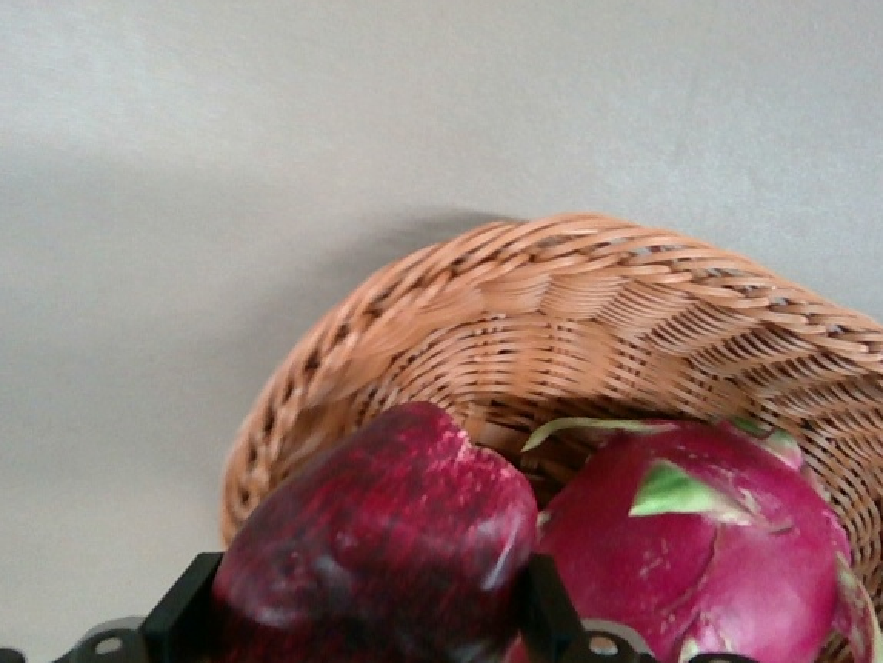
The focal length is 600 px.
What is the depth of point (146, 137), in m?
0.24
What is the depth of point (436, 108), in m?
0.24
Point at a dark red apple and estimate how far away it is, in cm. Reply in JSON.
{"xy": [363, 602], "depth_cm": 11.2}
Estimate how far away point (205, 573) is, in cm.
14.0
